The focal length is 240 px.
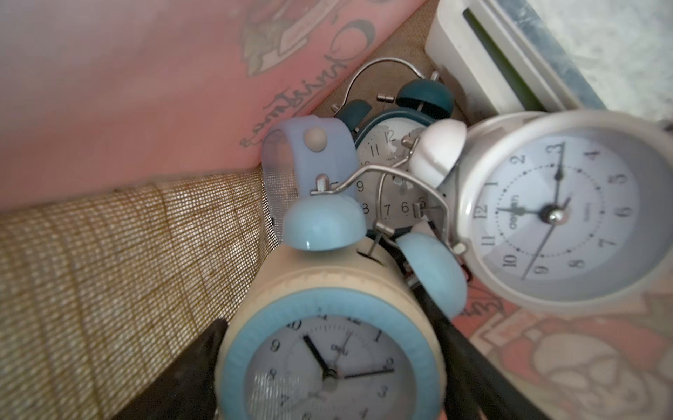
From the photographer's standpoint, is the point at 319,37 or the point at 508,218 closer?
the point at 508,218

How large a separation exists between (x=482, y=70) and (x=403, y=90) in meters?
0.04

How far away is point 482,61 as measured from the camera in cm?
13.3

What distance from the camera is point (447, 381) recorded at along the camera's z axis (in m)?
0.08

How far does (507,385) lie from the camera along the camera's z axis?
0.07 m

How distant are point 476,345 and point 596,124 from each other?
0.411ft

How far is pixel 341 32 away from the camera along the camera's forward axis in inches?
5.61

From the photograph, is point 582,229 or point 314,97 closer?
point 582,229

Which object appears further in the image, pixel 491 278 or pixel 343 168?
pixel 343 168

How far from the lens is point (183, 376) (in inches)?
2.87

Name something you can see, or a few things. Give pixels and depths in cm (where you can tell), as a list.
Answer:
- dark teal clock [374, 168]
- white digital clock [484, 65]: 13.3 cm

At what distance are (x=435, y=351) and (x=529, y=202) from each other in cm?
6.6

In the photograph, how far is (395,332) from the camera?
2.92 inches

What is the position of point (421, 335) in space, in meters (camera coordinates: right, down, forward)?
(0.030, 0.040, 0.075)

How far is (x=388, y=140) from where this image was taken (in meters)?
0.15

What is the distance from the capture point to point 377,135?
0.491ft

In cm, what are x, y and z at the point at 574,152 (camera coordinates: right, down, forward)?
(9.2, -1.7, 8.8)

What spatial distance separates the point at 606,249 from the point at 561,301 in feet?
0.08
